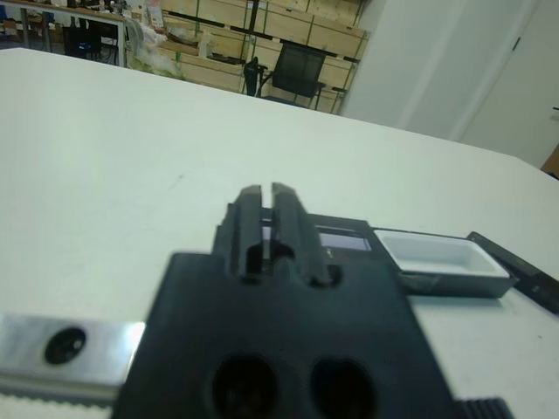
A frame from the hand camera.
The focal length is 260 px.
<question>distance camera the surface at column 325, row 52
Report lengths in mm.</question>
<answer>2594 mm</answer>
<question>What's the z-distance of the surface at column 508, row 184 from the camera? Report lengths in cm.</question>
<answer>50 cm</answer>
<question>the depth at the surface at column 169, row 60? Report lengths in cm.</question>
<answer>242 cm</answer>
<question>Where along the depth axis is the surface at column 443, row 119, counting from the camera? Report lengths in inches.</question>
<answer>101 in</answer>
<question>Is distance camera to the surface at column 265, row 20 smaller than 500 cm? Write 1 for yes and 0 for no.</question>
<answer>1</answer>
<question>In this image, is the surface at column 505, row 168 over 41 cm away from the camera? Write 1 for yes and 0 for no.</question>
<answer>1</answer>
